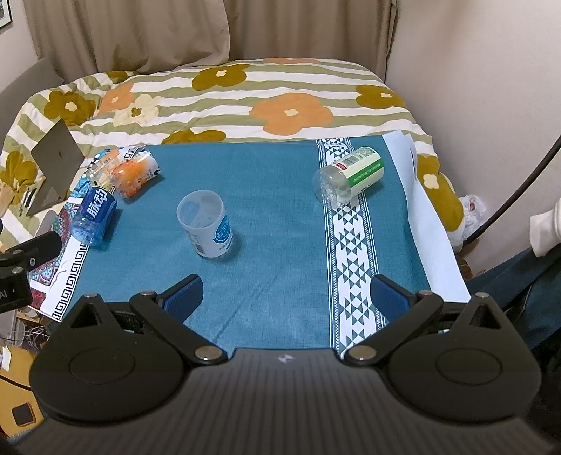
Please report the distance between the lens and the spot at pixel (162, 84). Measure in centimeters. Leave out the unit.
102.9

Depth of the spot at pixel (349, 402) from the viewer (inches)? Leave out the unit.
1.6

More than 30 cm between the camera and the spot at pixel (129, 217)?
yes

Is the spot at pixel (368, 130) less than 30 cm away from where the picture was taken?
no

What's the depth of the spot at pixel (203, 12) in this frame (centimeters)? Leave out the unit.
96.5

